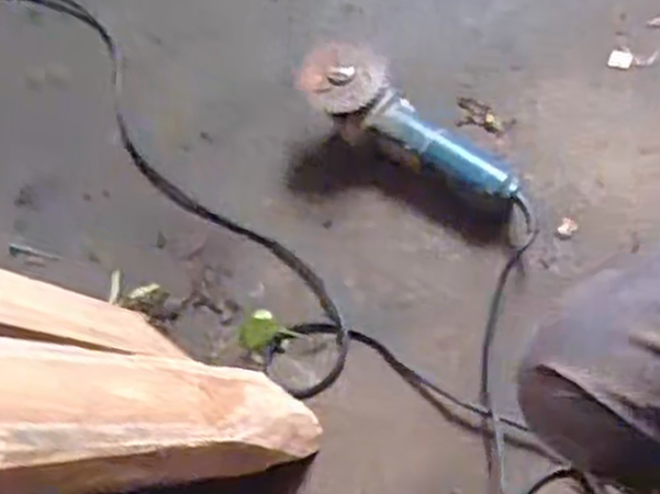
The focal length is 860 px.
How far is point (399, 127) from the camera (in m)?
0.935
